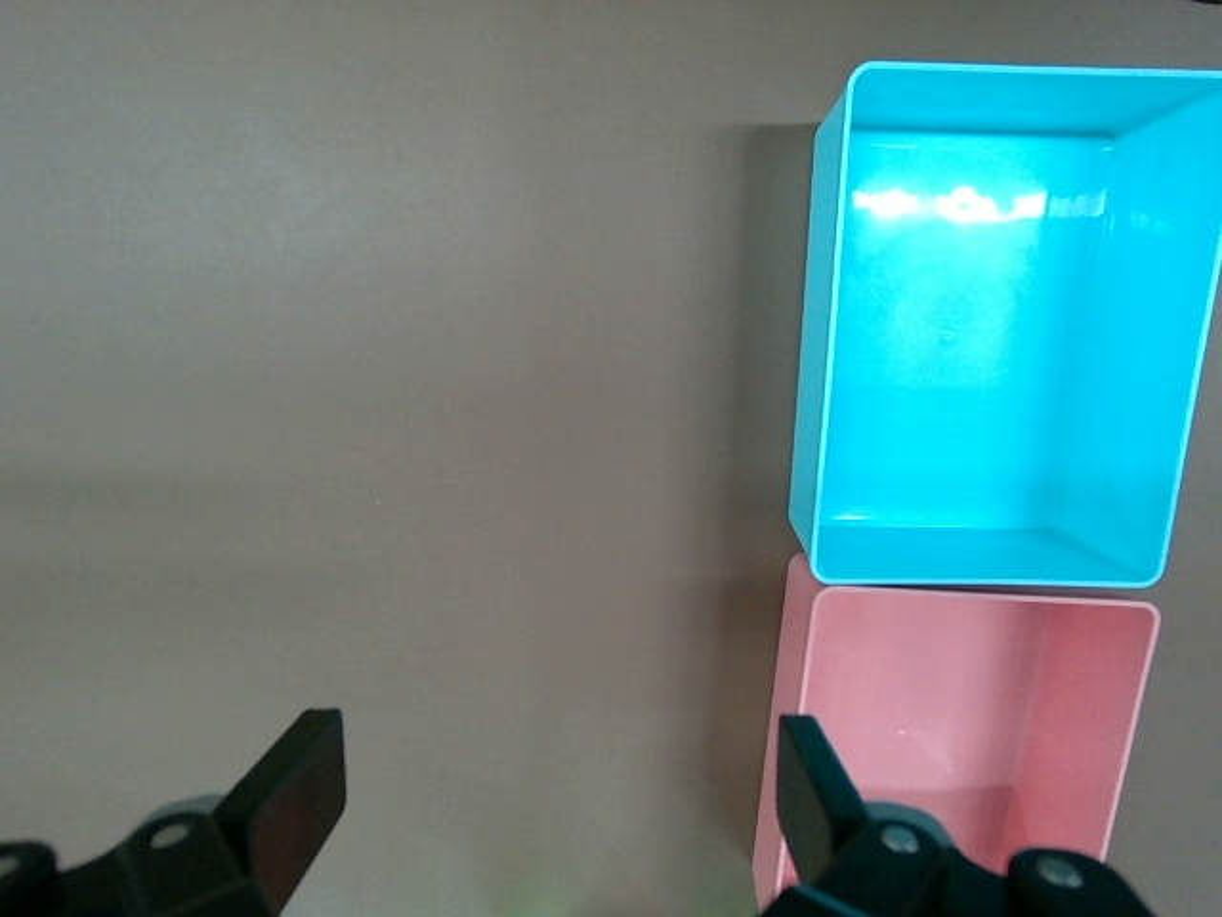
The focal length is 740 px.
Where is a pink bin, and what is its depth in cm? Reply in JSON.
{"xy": [974, 707], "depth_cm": 62.1}
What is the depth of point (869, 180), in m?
0.537
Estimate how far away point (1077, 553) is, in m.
0.543
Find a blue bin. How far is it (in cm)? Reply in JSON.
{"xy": [1016, 220], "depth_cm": 54.4}
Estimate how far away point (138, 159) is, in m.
0.525
